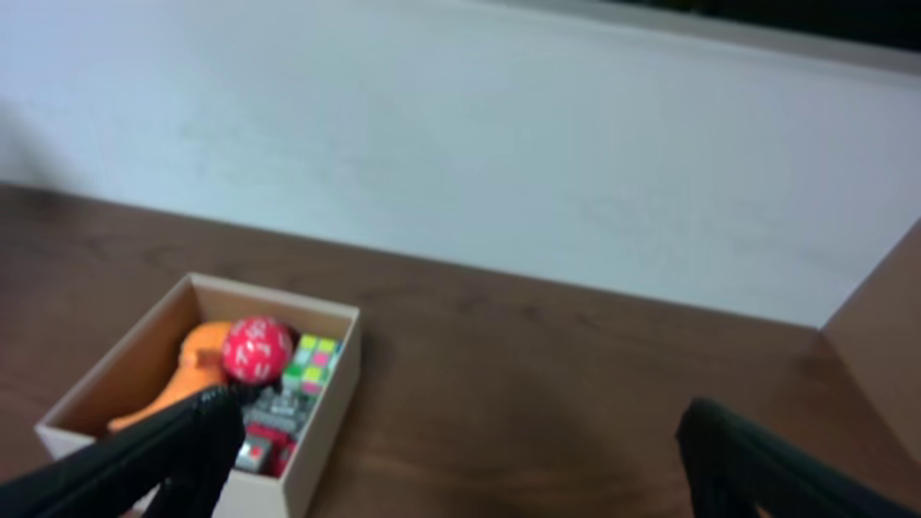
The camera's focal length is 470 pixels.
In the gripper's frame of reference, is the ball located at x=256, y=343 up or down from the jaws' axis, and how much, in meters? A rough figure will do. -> Move the gripper 0.18 m down.
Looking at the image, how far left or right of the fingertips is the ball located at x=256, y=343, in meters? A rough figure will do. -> Roughly 0.19 m to the left.
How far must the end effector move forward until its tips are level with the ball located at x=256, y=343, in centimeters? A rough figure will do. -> Something like 28 cm.
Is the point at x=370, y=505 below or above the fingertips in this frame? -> In the frame, the point at x=370, y=505 is below the fingertips.
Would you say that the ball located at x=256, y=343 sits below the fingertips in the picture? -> No.
